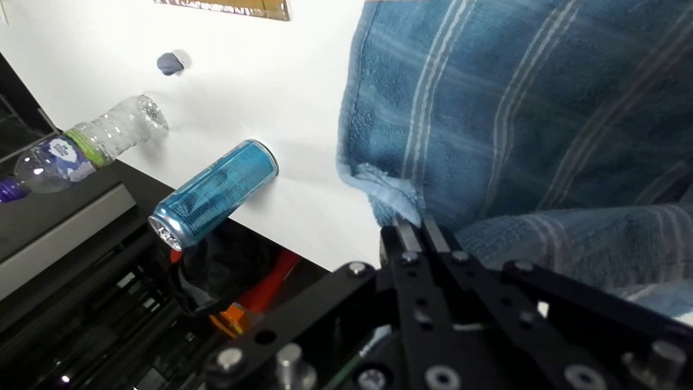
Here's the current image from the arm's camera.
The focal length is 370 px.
The camera is separated from point column 164, row 207 by 421 mm.
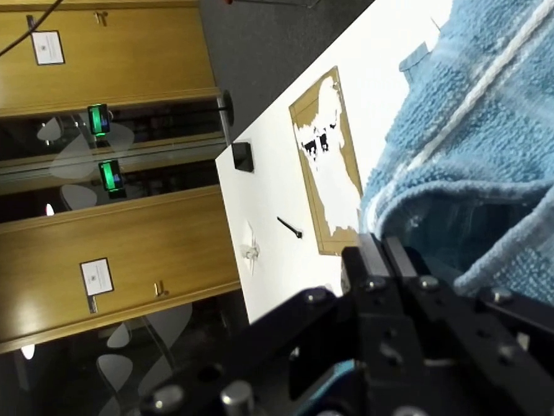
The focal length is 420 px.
The camera is separated from point column 185, row 77 by 3898 mm.
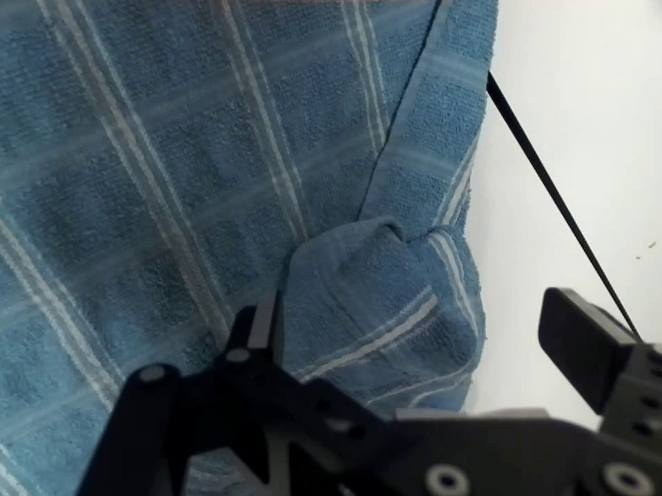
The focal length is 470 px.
The camera is separated from the cloth seen at column 143, row 143 by 189 mm.
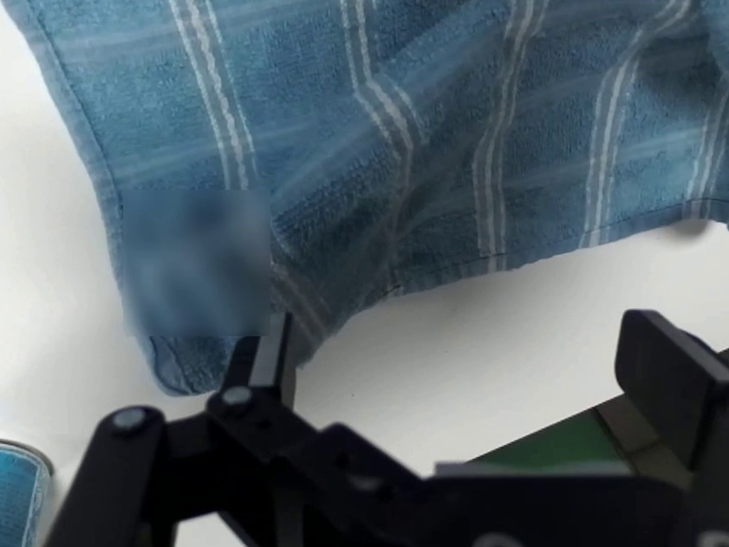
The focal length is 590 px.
The camera is separated from point column 656, row 208 by 320 mm.
